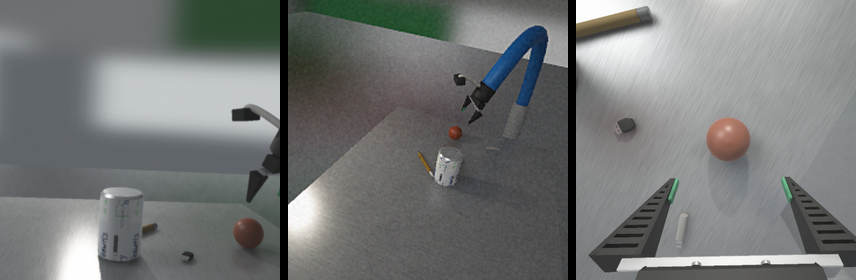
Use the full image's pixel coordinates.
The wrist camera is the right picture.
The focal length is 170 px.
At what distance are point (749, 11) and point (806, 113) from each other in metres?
0.159

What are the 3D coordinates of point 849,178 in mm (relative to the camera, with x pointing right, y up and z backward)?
(759, -220, -865)

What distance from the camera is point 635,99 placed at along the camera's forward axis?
24.3cm

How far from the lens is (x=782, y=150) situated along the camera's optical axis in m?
0.238

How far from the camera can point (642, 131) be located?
0.248 m

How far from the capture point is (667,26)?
0.227m

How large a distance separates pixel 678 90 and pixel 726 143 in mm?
110

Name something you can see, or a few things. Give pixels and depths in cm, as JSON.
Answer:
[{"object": "plug", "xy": [682, 230], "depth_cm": 25.2}, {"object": "ball", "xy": [728, 139], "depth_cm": 18.4}, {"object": "marker", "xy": [600, 24], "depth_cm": 22.1}]

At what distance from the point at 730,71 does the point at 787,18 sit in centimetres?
10.3

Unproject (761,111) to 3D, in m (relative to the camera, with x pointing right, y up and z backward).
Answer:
(0.067, 0.041, -0.233)

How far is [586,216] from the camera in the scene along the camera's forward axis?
270 millimetres

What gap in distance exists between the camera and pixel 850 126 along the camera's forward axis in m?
0.830

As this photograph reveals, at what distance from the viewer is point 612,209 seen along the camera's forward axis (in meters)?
0.266

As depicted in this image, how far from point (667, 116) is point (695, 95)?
50 mm

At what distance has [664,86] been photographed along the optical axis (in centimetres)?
23.8
